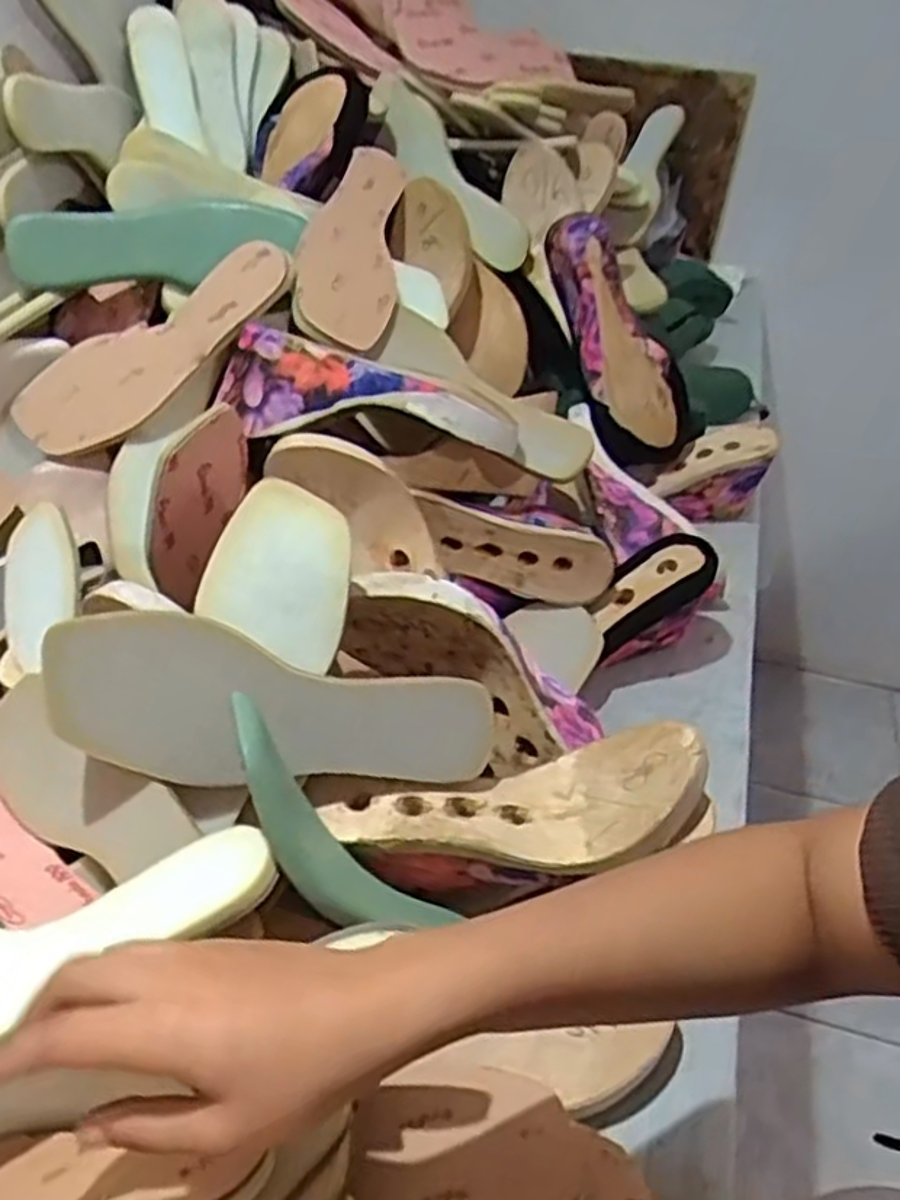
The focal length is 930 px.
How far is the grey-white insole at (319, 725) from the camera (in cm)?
51.1
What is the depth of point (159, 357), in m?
0.71
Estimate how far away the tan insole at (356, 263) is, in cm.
79.0
